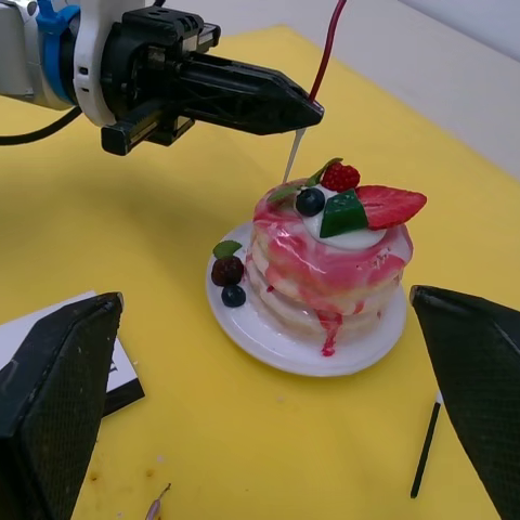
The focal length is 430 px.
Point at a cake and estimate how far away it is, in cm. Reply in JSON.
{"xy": [330, 251], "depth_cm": 20.1}
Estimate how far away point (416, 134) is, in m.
0.416
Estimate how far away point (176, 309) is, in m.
0.255
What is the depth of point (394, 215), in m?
0.204
